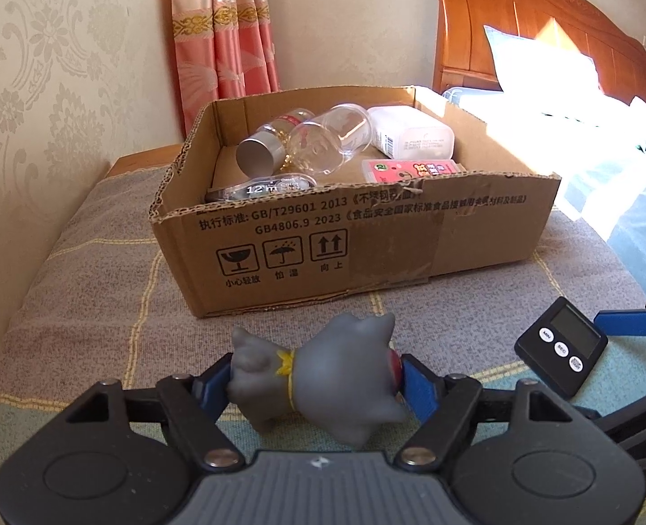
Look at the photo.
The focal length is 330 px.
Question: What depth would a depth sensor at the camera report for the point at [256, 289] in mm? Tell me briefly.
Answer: Roughly 189 millimeters.

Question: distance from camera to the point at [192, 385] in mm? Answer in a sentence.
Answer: Its depth is about 103 millimeters.

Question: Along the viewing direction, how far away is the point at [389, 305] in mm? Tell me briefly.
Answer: About 207 millimeters.

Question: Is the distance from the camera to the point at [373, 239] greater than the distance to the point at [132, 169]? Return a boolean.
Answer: False

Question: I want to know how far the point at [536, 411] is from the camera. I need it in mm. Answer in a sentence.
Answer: The point at [536, 411] sits about 74 millimeters away.

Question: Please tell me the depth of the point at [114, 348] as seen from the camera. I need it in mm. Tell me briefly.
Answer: Maybe 179 millimeters.

